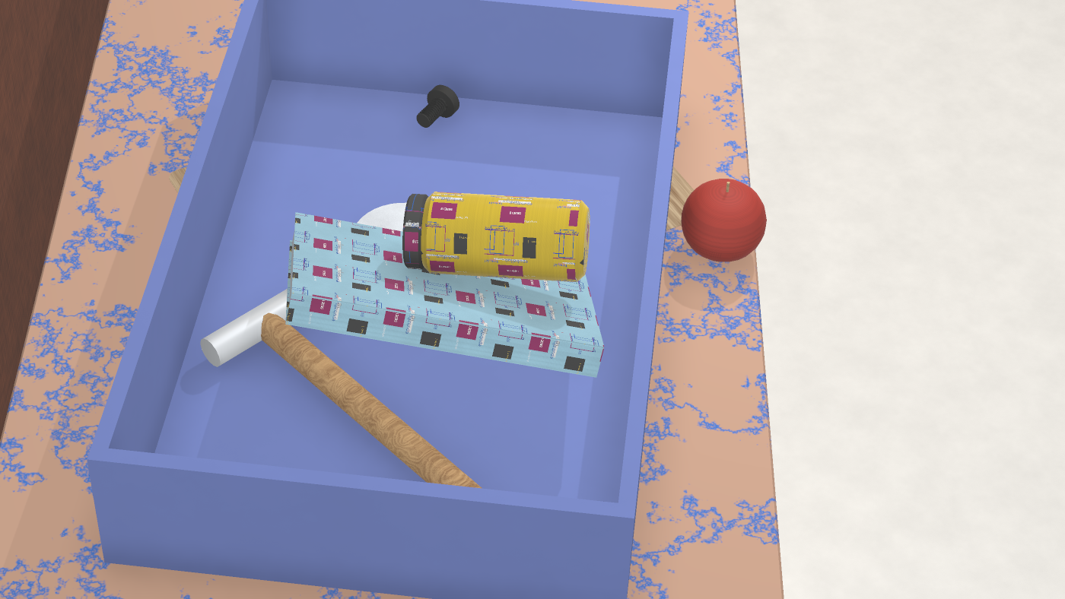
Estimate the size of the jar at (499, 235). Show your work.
Real size ~ 14.8 cm
Opposite edges: (403, 230), (588, 241)
Size in pixels = sqrt((588 - 403)**2 + (241 - 230)**2) = 185 px
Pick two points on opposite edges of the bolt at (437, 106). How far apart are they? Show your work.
Real size ~ 4.5 cm
Opposite edges: (419, 124), (453, 91)
Size in pixels = sqrt((453 - 419)**2 + (124 - 91)**2) = 47 px
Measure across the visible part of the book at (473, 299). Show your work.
Real size ~ 25.3 cm
Opposite edges: (288, 267), (597, 321)
Size in pixels = sqrt((597 - 288)**2 + (321 - 267)**2) = 314 px
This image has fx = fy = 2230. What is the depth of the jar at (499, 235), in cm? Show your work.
Depth = focal length * real size / size in pixels = 2230 * 14.8 / 185 = 178.4 cm
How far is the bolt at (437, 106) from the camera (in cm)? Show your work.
Depth = focal length * real size / size in pixels = 2230 * 4.5 / 47 = 213.5 cm
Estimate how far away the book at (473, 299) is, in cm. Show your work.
Depth = focal length * real size / size in pixels = 2230 * 25.3 / 314 = 179.7 cm
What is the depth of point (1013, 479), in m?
2.766
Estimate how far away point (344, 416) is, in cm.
181.3
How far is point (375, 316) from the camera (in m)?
1.731
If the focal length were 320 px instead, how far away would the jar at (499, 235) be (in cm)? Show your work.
Depth = focal length * real size / size in pixels = 320 * 14.8 / 185 = 25.6 cm
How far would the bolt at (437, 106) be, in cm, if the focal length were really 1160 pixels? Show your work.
Depth = focal length * real size / size in pixels = 1160 * 4.5 / 47 = 111.1 cm
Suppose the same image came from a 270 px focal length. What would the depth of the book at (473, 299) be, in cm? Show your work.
Depth = focal length * real size / size in pixels = 270 * 25.3 / 314 = 21.8 cm
